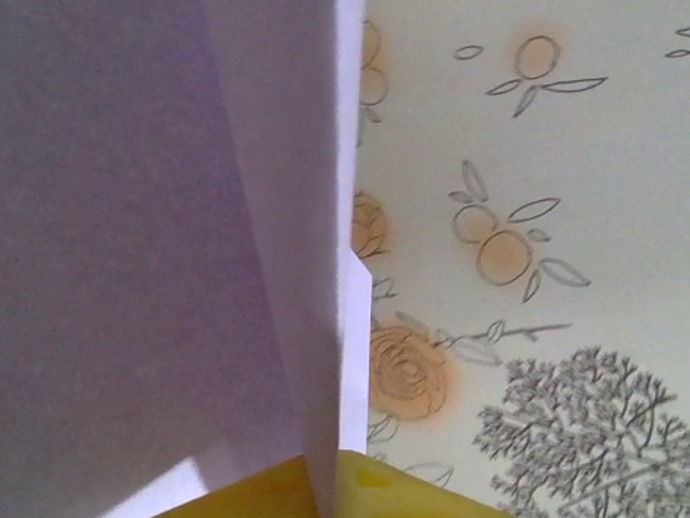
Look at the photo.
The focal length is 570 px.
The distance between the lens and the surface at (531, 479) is 137 millimeters.
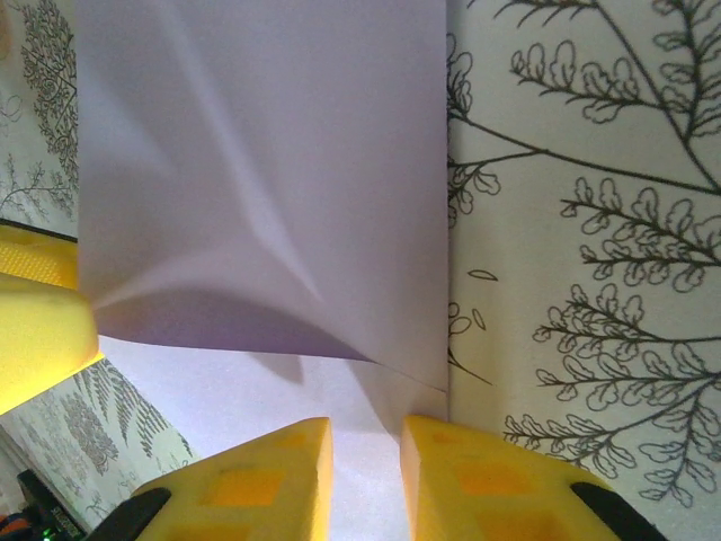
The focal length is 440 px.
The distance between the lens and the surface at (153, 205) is 108 millimeters.
